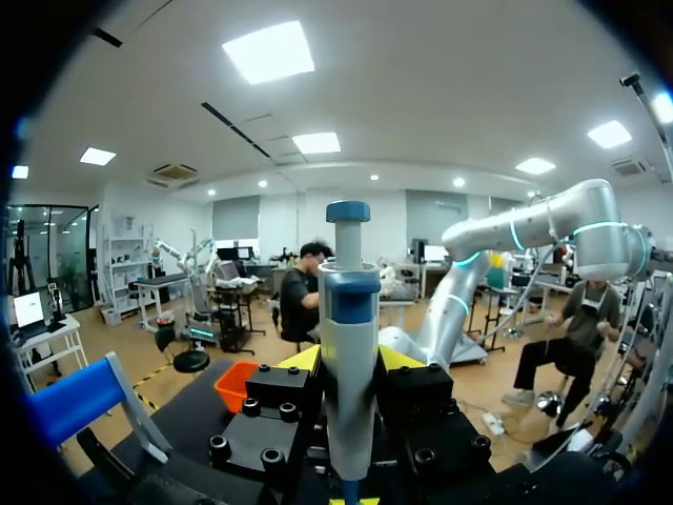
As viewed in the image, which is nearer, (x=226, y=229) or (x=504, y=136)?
(x=504, y=136)

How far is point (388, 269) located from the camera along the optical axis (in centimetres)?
242.6

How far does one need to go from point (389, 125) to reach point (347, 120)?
51.9 centimetres

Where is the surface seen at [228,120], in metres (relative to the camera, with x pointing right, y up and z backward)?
(-1.338, 1.611, -1.871)

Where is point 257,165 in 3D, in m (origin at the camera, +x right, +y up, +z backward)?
(-1.614, 1.746, -3.489)

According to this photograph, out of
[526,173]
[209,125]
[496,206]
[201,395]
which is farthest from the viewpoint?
[496,206]

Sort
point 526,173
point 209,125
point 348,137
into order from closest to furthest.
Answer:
1. point 209,125
2. point 348,137
3. point 526,173

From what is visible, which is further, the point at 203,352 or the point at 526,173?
the point at 526,173

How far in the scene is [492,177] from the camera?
345.2 centimetres

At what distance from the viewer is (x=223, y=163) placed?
10.183 ft

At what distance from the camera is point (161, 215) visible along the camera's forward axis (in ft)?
12.06

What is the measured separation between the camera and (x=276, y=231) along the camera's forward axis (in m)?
5.27

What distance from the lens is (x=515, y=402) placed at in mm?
1092

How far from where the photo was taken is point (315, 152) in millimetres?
3054

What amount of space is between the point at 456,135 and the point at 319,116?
1.76m

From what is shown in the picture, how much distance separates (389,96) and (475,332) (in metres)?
3.02

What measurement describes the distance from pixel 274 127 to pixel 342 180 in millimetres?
2379

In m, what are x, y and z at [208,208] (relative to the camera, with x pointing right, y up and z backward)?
(-3.901, 1.536, -5.280)

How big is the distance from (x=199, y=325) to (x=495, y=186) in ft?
19.82

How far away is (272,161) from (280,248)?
7.823ft

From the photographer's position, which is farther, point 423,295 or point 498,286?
point 423,295

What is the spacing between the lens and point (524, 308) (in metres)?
2.60

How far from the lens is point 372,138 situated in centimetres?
270.4
